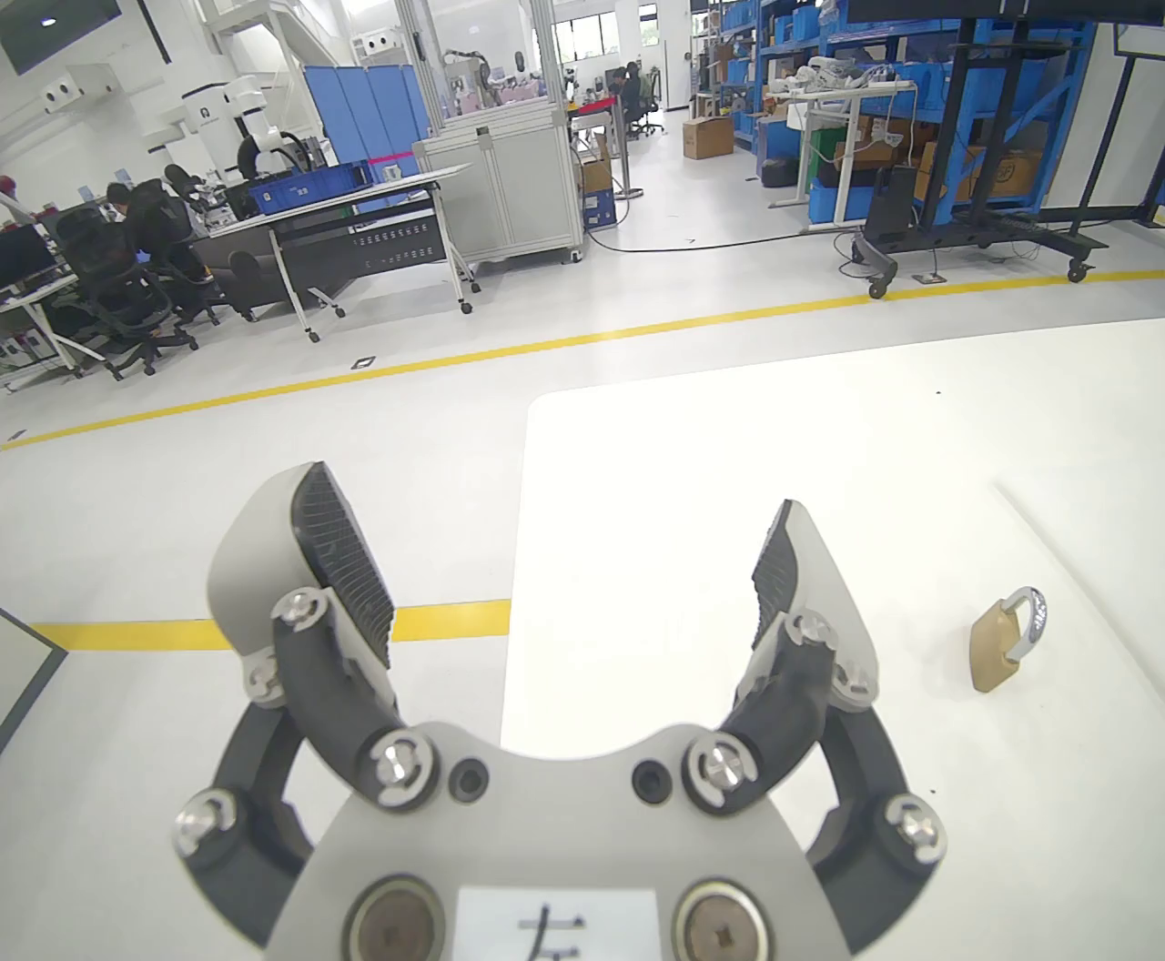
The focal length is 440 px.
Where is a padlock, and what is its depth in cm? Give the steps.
Position in the image: (1001, 647)
Endpoints: (982, 615), (1023, 657)
Size in pixels = sqrt((1023 - 982)^2 + (657 - 615)^2) = 59 px
Actual size: about 3.2 cm
Distance = focal length * actual size / size in pixels = 440 * 3.2 / 59 = 23.9 cm
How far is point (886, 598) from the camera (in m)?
0.283
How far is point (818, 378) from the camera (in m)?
0.455
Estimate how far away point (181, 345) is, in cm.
341.2
